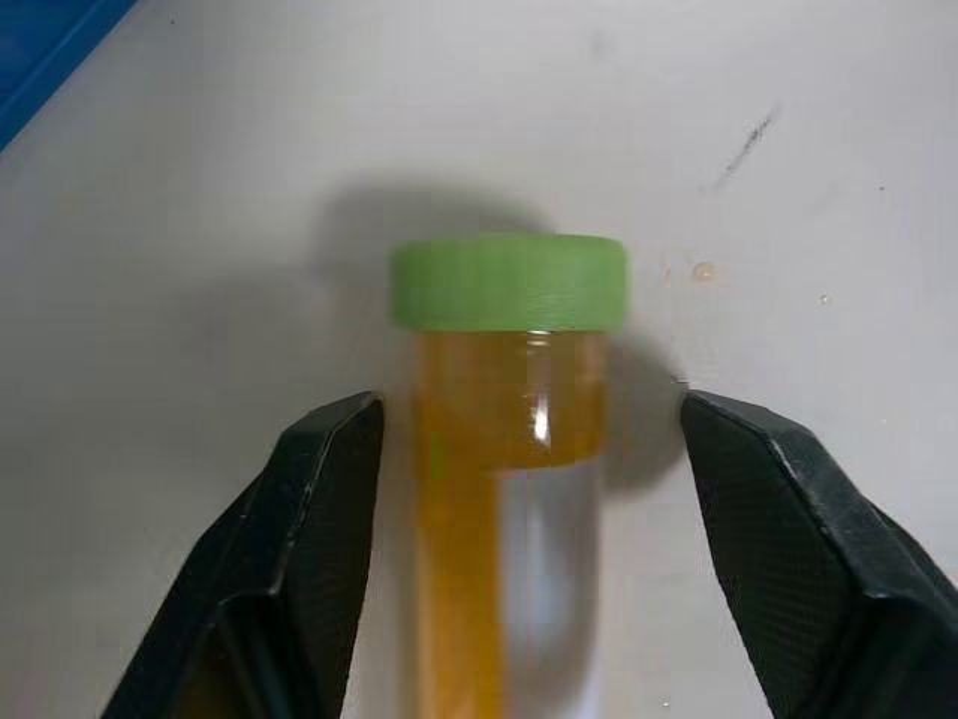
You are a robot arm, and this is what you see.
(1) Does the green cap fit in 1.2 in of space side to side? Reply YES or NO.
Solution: YES
